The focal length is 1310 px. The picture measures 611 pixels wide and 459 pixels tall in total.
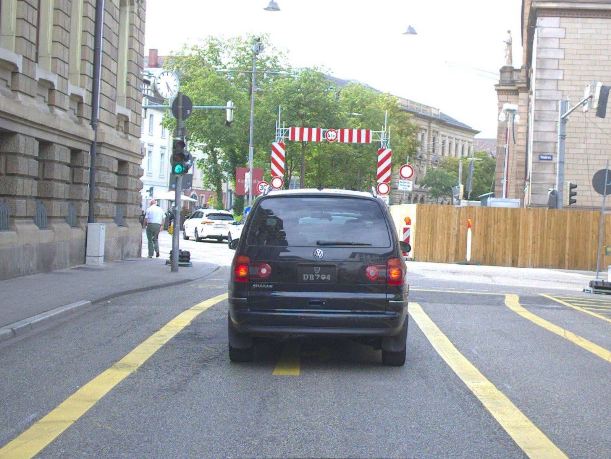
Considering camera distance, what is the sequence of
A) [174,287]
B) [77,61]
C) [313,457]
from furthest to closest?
[77,61], [174,287], [313,457]

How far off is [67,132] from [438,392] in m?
17.7

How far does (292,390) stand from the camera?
11.3 metres

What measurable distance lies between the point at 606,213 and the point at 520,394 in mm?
33476

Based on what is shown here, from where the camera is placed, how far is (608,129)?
4869 cm

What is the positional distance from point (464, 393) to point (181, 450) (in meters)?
3.60

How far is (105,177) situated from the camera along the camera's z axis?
3183 cm

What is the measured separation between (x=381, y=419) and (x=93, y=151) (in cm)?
2225

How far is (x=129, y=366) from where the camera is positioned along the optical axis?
1259 centimetres

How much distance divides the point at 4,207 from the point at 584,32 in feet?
102

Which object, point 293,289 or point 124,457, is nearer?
point 124,457

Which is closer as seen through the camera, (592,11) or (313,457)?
(313,457)

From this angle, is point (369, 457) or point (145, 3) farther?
point (145, 3)

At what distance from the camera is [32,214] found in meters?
24.7

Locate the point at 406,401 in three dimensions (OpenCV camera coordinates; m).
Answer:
(0.82, 1.39, 10.69)

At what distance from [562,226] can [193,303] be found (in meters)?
25.2

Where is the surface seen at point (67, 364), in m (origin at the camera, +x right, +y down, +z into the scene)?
(-2.29, 1.29, 12.66)

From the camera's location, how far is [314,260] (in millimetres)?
11981

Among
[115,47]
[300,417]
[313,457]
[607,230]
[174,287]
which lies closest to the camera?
[313,457]

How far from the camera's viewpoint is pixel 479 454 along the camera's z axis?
27.6 feet

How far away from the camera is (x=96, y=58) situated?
3111 cm

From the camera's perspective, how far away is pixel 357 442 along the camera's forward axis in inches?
344

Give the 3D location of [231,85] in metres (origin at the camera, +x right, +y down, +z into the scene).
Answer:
(-4.39, -8.43, 77.34)
